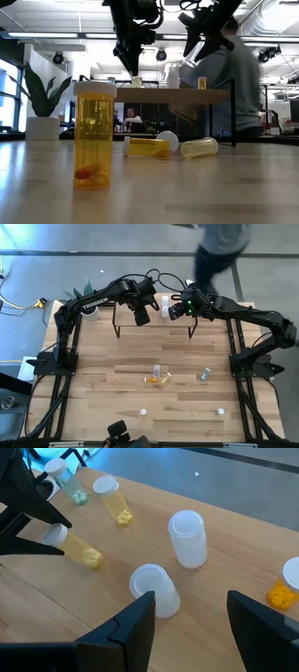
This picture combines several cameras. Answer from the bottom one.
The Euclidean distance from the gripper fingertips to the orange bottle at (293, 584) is 80 mm.
